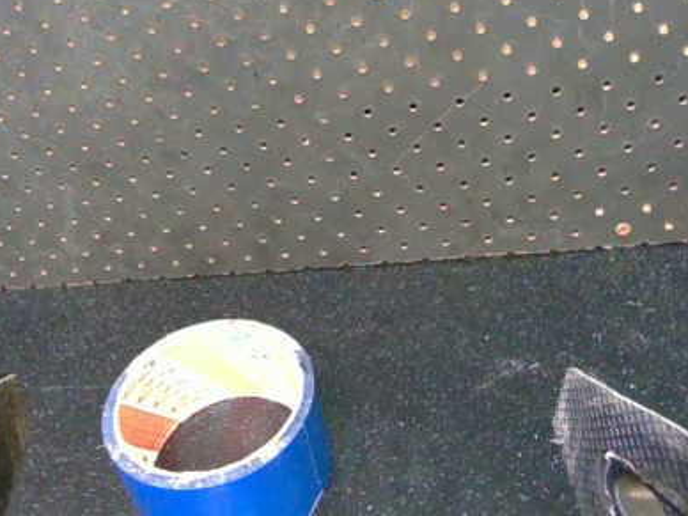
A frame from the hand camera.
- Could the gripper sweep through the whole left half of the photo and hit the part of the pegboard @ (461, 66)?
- no
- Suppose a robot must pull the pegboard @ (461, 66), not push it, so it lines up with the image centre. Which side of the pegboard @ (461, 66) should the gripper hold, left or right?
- left
